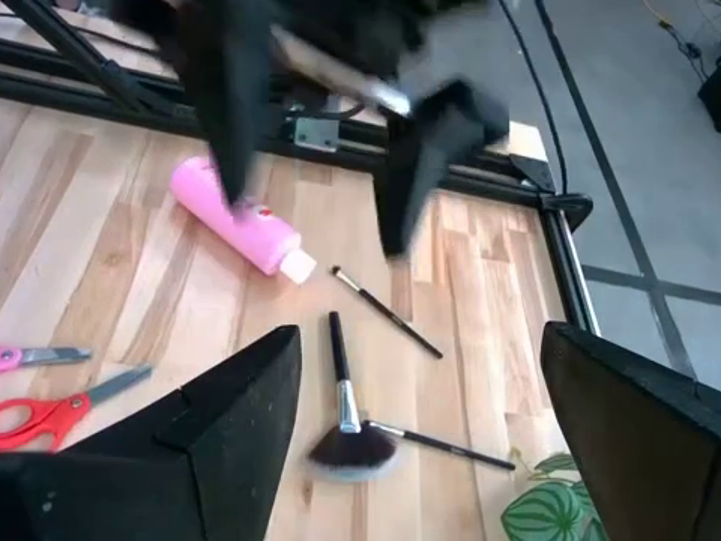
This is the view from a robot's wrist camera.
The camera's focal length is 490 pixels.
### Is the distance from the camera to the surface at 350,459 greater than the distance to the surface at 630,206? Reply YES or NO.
NO

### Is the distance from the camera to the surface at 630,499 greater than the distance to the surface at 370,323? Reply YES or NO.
NO

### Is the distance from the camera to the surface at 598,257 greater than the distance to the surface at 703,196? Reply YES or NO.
NO

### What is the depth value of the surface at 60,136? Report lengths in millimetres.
521 millimeters

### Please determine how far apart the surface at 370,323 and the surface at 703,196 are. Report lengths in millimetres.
2648 millimeters

